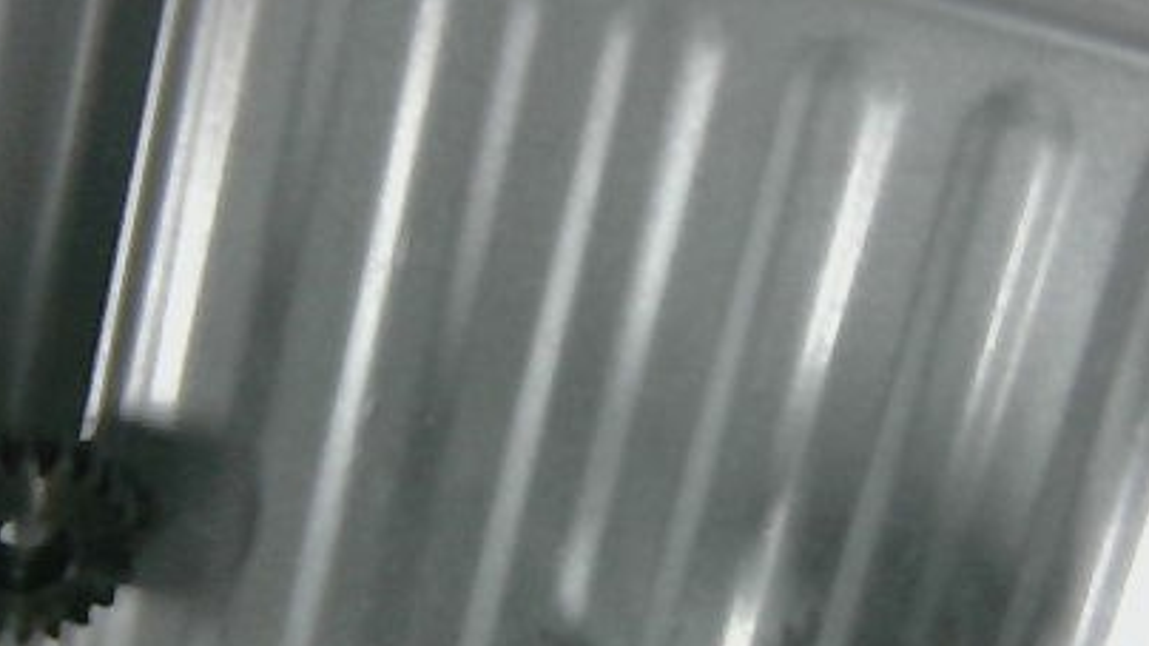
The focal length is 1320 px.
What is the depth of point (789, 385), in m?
0.149
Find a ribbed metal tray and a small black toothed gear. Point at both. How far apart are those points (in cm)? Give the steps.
Ribbed metal tray: pixel (689, 217), depth ~ 14.7 cm
Small black toothed gear: pixel (24, 525), depth ~ 13.7 cm
Gap across the image ~ 7.6 cm
Depth gap = 14.7 - 13.7 = 1.0 cm
Total distance = sqrt(gap across the image**2 + depth gap**2) = sqrt(7.6**2 + 1.0**2) = 7.7 cm
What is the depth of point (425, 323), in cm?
14.9
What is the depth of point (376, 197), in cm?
14.7
